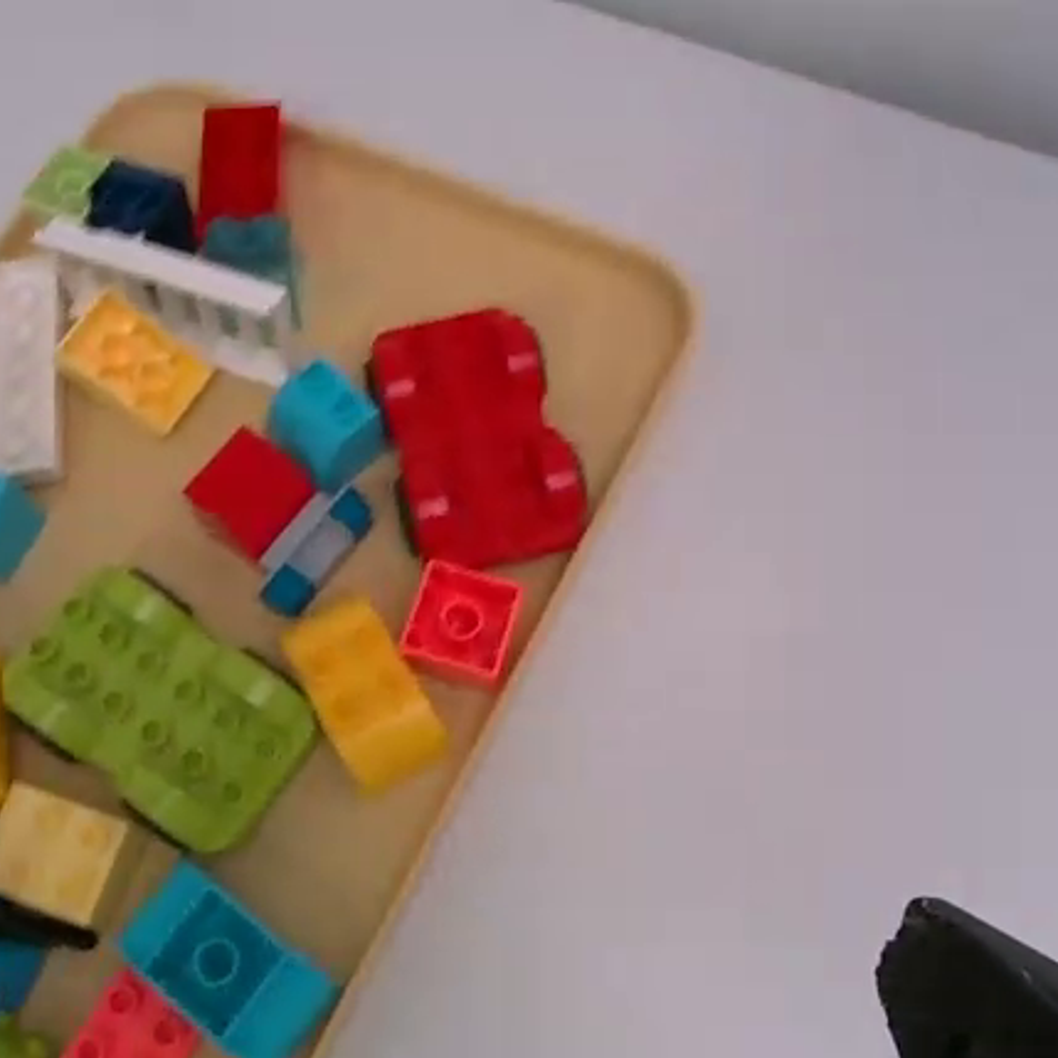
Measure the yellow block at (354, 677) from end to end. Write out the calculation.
Actual size ≈ 5.9 cm
Edge pixels: (318, 614), (410, 774)
Size in the image = √((410 − 318)² + (774 − 614)²) = 185 px
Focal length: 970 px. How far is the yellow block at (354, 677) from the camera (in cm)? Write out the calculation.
Depth = focal length × actual size / size in the image = 970 × 5.9 / 185 = 30.9 cm
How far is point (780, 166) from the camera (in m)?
0.388
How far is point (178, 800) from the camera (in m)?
0.285
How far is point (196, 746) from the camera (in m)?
0.296
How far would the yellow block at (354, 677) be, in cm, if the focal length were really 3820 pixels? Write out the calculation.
Depth = focal length × actual size / size in the image = 3820 × 5.9 / 185 = 121.8 cm
